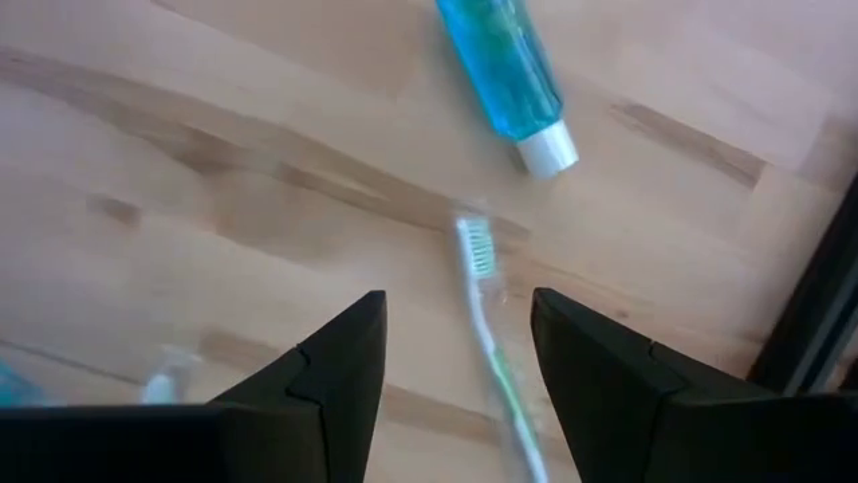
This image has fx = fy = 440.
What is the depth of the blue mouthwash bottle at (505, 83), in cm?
19.4
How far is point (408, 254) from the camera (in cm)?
21.5
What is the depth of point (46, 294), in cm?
20.7
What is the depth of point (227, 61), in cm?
19.4
